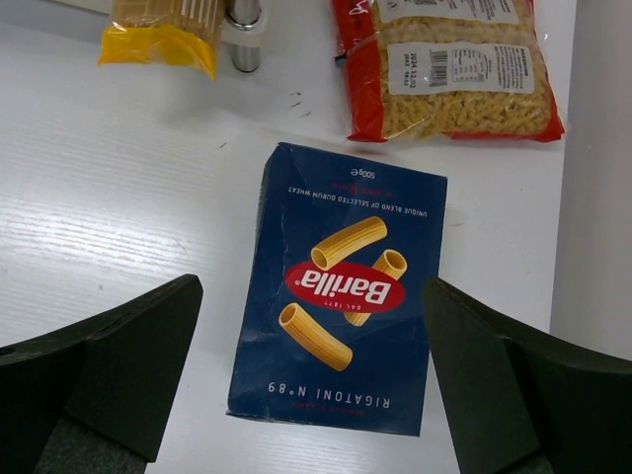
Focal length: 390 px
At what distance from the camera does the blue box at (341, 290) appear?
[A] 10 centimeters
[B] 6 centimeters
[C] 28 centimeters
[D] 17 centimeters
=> [C]
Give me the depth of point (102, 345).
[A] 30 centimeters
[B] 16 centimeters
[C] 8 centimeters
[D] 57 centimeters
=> [C]
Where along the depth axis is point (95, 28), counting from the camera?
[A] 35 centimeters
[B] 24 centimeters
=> [A]
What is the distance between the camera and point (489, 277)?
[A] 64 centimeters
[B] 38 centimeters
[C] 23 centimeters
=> [B]
